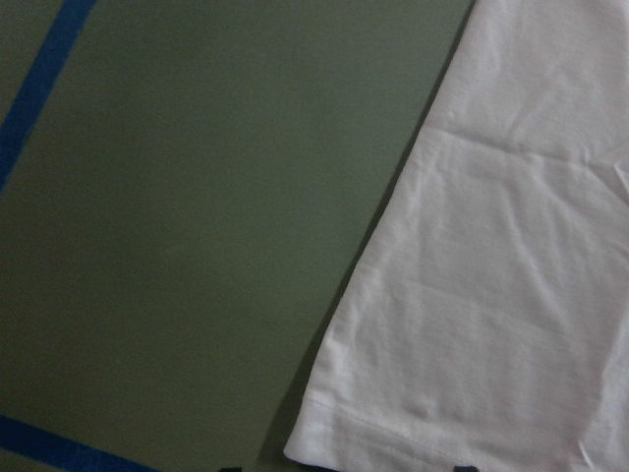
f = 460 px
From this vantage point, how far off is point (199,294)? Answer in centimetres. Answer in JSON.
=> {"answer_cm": 17.2}
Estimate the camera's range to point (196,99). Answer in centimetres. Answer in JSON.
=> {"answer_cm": 17.9}
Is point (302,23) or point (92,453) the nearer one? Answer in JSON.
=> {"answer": "point (92,453)"}
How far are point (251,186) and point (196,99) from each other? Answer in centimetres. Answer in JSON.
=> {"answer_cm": 4.1}
